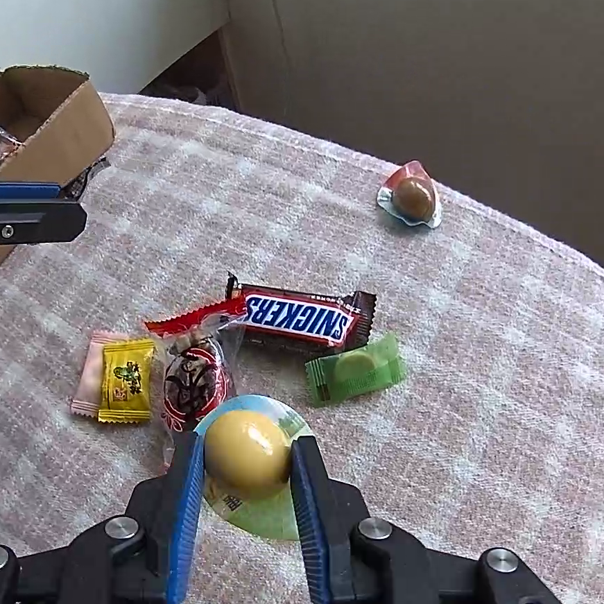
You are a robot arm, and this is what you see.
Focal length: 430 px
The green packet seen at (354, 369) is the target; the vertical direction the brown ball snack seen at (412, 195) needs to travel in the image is down.
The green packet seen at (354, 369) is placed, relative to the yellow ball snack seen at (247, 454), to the right in this shot.
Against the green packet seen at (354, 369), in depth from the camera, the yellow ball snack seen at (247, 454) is closer.
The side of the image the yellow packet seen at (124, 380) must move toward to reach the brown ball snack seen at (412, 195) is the right.
